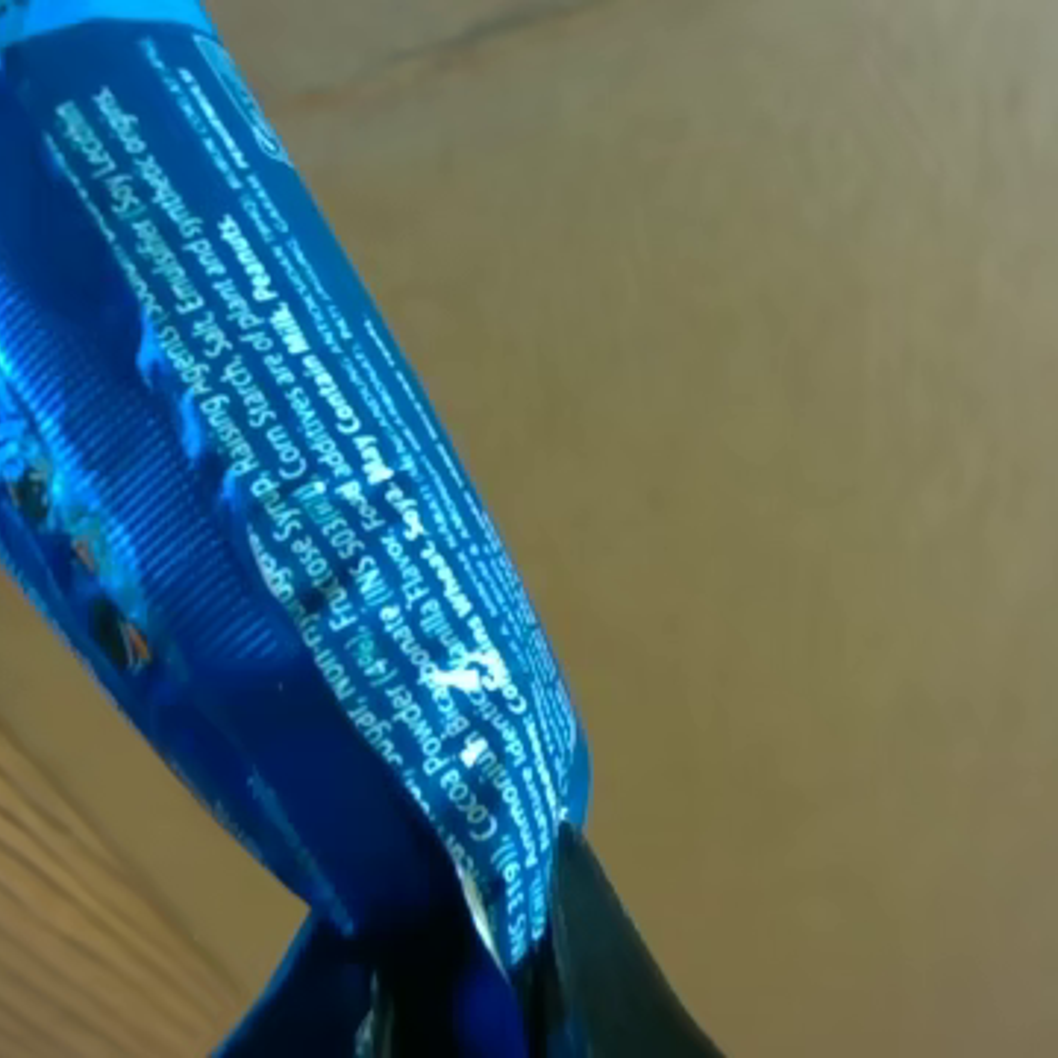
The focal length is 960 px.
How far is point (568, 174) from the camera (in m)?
0.20
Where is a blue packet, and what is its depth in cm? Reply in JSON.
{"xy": [16, 177], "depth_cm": 7.7}
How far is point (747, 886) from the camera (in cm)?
39.6
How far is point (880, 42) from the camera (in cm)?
18.7
